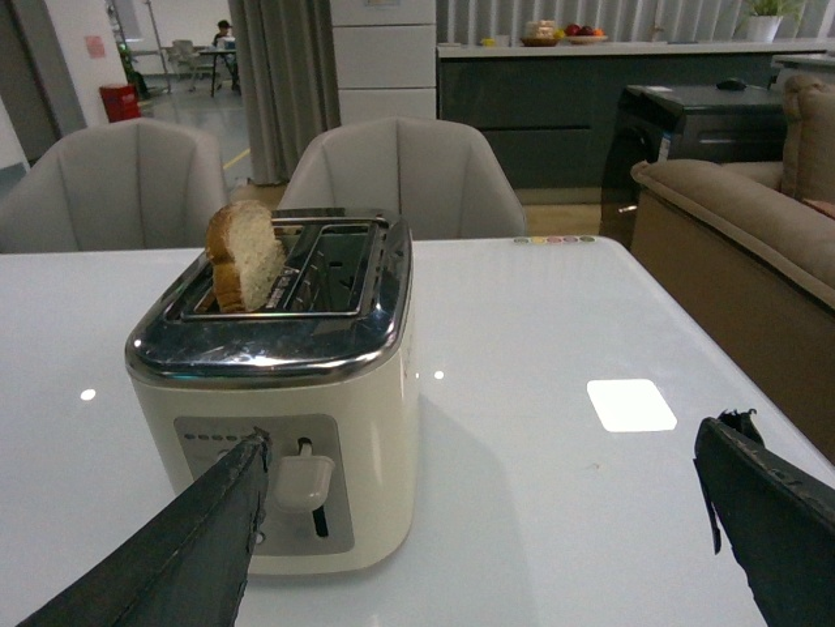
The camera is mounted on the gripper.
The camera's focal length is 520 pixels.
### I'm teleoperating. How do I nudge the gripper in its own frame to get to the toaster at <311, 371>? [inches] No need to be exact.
2 inches to the left; 3 inches down; 5 inches forward.

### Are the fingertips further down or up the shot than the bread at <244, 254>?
Down.

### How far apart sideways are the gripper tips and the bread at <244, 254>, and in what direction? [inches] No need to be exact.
5 inches to the left.

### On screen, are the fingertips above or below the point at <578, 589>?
Above.

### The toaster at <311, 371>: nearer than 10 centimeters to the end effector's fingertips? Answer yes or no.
No.

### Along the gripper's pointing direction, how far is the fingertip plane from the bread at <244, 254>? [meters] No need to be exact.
About 0.24 meters.

